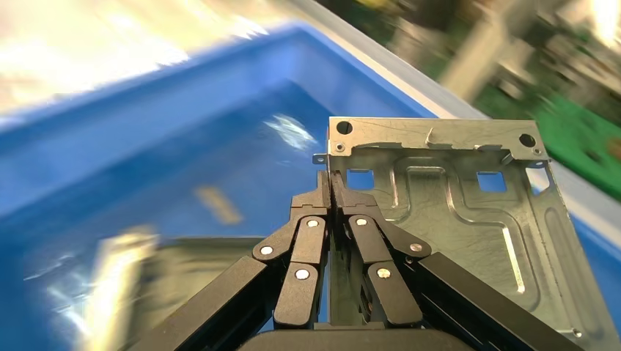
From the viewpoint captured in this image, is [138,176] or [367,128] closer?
[367,128]

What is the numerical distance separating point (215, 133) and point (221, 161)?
39 millimetres

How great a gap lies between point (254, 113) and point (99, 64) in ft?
0.618

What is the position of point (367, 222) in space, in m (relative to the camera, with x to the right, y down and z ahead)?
(0.020, 0.017, 0.114)

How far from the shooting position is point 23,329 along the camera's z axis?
199 mm

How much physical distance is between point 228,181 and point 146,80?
0.112m

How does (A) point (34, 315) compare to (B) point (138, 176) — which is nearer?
(A) point (34, 315)

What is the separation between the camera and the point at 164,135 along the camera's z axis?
327 mm

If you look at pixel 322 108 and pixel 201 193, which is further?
pixel 322 108

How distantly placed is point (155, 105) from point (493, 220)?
289 millimetres

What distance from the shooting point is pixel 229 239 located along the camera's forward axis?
0.263m

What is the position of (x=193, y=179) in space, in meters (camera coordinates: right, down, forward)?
(-0.110, 0.004, 0.302)

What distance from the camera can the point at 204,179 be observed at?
0.304 metres

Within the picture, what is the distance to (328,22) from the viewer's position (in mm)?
562

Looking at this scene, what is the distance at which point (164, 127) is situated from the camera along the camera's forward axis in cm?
32.1

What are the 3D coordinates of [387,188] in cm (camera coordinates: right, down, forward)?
(4.3, 0.7, 17.8)

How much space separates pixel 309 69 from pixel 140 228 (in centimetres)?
26.2

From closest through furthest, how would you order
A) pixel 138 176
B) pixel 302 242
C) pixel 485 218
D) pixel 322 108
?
pixel 302 242
pixel 485 218
pixel 138 176
pixel 322 108

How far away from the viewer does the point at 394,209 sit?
17.2 centimetres

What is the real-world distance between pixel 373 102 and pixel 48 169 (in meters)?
0.311

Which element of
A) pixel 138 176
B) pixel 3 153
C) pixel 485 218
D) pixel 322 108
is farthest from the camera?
pixel 322 108

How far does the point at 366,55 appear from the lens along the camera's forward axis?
20.56 inches

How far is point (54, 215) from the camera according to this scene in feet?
0.820
